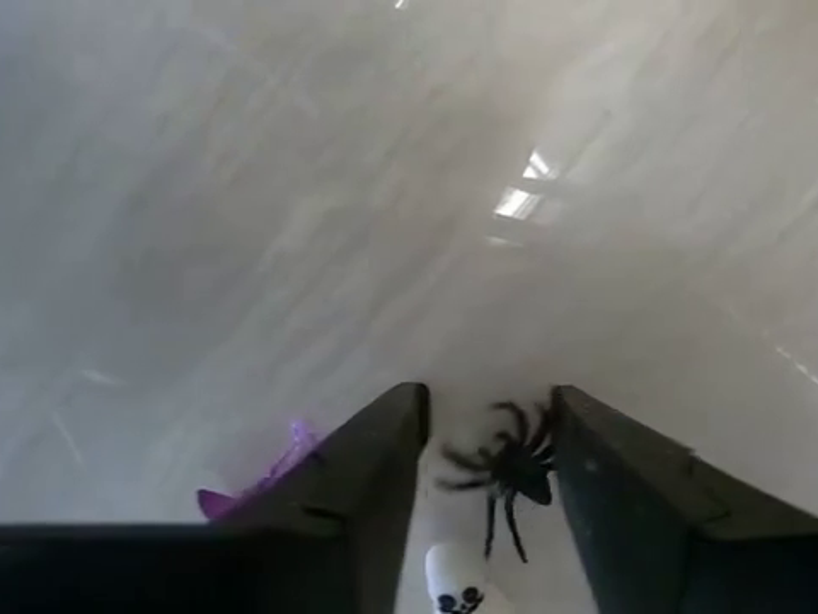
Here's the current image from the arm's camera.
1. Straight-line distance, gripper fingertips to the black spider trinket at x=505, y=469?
1.9 cm
